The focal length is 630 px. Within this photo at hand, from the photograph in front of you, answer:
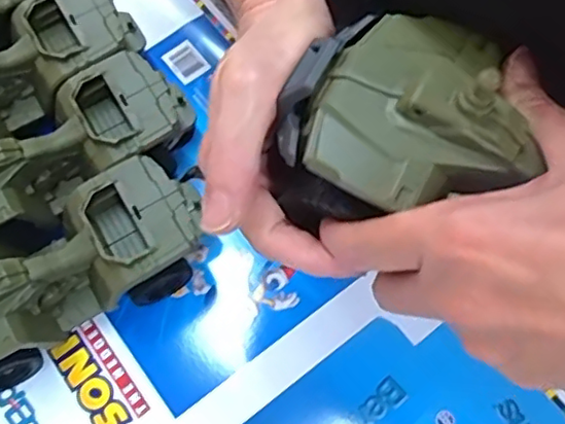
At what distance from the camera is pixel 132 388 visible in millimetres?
421

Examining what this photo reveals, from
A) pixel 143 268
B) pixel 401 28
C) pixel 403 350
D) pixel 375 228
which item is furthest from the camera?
pixel 403 350

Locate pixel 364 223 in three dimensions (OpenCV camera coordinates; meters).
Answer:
(0.028, 0.004, 0.219)

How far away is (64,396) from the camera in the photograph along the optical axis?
0.42 m

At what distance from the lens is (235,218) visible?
22.9cm

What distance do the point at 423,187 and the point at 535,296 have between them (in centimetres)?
5.0

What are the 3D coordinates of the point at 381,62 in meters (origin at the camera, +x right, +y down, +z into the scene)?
(0.035, -0.054, 0.228)

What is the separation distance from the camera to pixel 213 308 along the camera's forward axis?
0.51m

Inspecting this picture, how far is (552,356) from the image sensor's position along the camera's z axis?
19.0 cm

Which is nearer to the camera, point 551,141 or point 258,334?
point 551,141

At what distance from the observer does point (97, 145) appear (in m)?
0.42

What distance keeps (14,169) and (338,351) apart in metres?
0.25

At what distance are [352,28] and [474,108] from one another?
0.218 feet

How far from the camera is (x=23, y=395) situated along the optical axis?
0.42 metres

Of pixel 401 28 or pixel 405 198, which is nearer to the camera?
pixel 405 198

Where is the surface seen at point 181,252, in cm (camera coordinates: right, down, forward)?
(-6.3, 2.5, 39.1)

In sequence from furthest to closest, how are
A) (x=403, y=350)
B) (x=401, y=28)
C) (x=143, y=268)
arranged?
(x=403, y=350)
(x=143, y=268)
(x=401, y=28)

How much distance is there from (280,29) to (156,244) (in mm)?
185

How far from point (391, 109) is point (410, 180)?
0.03m

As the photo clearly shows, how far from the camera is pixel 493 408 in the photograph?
426 mm

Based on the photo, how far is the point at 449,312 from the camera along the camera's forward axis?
8.05 inches

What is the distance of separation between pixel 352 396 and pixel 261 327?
0.08 metres
